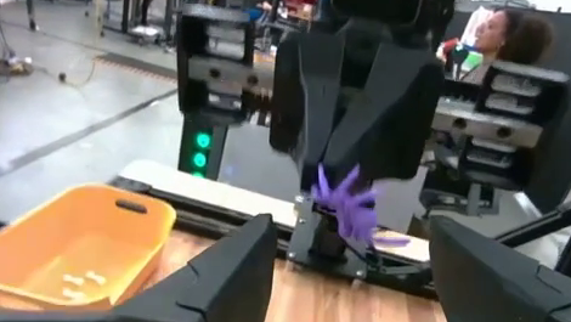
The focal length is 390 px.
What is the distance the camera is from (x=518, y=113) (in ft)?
0.579

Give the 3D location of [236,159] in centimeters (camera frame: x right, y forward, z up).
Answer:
(-19.5, 161.4, 0.5)

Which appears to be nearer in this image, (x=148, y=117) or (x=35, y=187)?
(x=35, y=187)

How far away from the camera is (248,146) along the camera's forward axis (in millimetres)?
1595

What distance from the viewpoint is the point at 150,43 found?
541.9 centimetres

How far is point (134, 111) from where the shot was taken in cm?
335.3

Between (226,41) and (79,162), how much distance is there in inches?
100.10

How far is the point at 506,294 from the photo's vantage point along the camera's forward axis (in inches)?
2.59

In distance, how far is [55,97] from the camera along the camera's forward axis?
128.48 inches

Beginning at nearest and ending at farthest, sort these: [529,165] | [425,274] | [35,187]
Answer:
[529,165] < [425,274] < [35,187]

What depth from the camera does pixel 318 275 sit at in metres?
0.598

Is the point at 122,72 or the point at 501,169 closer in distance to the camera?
the point at 501,169

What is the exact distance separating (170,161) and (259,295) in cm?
272.1

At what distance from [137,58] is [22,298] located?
4.865 meters

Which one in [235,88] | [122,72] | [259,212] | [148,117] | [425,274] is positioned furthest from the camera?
[122,72]

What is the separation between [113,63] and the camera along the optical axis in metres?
4.428

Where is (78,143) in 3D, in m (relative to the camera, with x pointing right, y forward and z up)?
(-1.329, 2.652, 0.109)

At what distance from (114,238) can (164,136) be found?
8.424 ft

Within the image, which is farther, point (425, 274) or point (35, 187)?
point (35, 187)

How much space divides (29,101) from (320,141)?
3573 millimetres

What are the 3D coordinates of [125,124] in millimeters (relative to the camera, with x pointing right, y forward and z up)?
(-1199, 3085, 274)

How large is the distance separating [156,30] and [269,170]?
4.541 m

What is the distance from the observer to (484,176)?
18.9 cm
